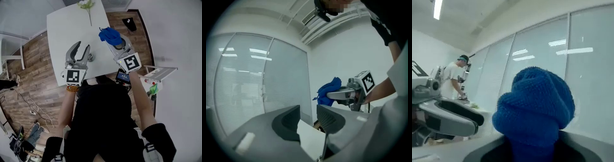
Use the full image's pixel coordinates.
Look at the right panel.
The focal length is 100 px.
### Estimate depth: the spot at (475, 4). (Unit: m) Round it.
2.23 metres.

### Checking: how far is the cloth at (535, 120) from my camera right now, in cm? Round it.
7 centimetres.

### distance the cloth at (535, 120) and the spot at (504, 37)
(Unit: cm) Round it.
227 centimetres.

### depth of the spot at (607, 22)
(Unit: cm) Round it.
65 centimetres.

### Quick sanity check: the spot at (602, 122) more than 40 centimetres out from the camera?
Yes.

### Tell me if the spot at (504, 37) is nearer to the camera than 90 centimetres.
No.

